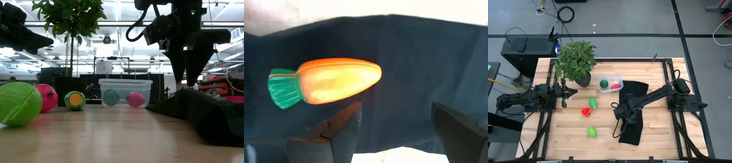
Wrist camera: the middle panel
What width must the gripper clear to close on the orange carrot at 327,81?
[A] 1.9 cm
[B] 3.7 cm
B
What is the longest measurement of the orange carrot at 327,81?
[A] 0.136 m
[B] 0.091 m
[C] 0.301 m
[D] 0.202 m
B
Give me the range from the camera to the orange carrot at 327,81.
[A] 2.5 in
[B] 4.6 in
B
